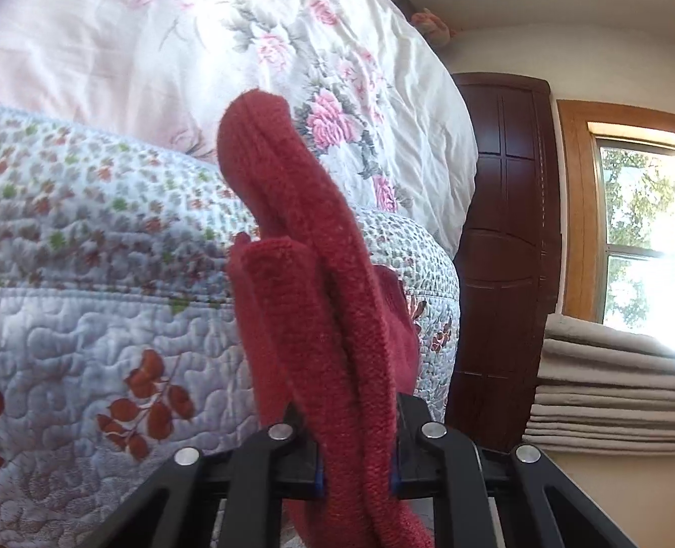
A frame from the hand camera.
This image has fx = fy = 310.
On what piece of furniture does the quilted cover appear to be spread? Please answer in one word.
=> Bed
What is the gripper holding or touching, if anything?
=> A red knitted item
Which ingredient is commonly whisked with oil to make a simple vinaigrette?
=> Vinegar
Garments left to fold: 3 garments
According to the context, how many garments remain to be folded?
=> 3 garments
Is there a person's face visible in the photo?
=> No, there is not.
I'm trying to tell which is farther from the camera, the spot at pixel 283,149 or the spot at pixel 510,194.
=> the spot at pixel 510,194
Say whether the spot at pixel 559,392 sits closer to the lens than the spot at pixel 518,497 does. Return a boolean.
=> false
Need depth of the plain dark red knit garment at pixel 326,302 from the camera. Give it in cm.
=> about 8.8 centimeters
